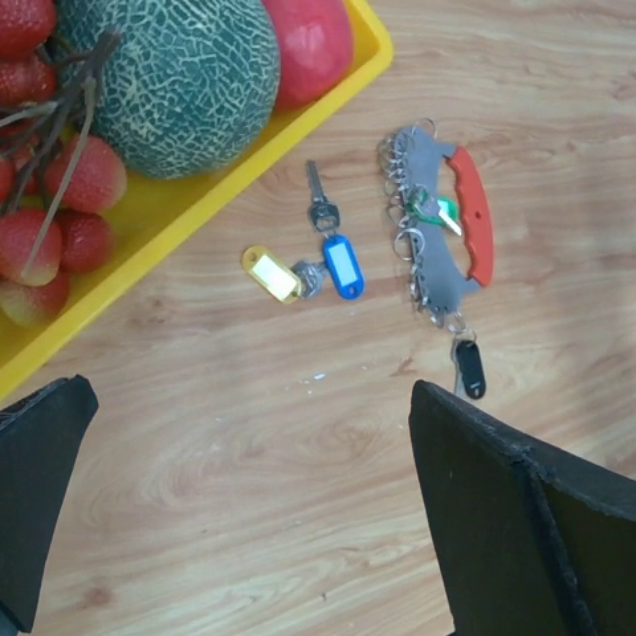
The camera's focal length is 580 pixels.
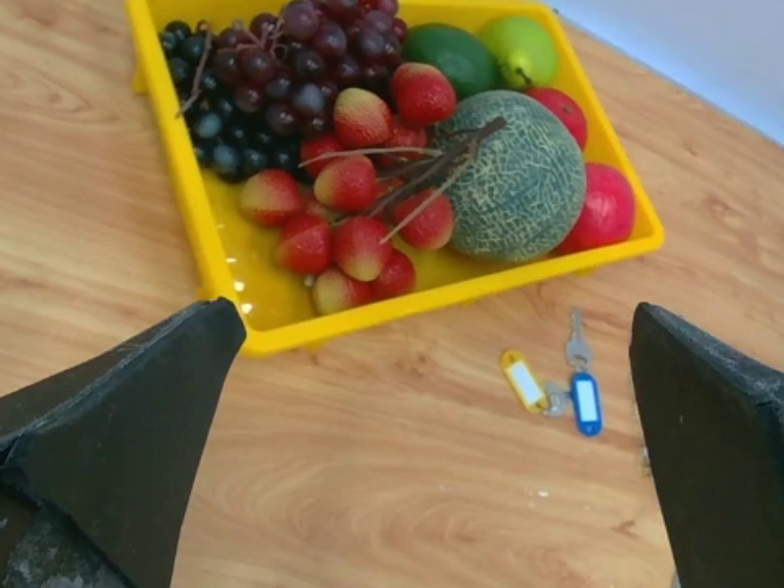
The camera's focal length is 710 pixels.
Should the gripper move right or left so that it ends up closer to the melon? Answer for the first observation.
left
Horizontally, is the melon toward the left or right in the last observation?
right
